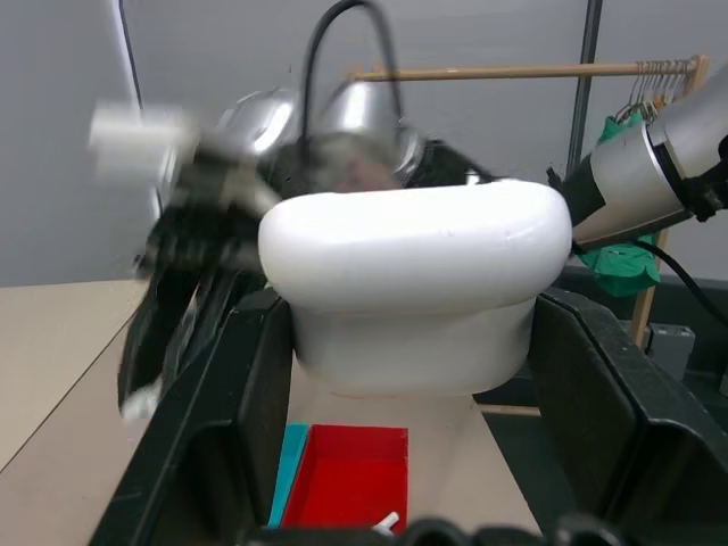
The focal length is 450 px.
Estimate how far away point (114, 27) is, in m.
1.11
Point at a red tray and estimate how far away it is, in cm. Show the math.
Pixel: (330, 491)
Endpoints: (297, 475), (406, 480)
Size in pixels = √((406 - 297)² + (480 - 475)²) = 109 px
Physical size ≈ 7.1 cm
Depth = focal length · physical size / size in pixels = 450 · 7.1 / 109 = 29.3 cm
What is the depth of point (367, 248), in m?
0.07
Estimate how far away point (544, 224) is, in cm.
7.4
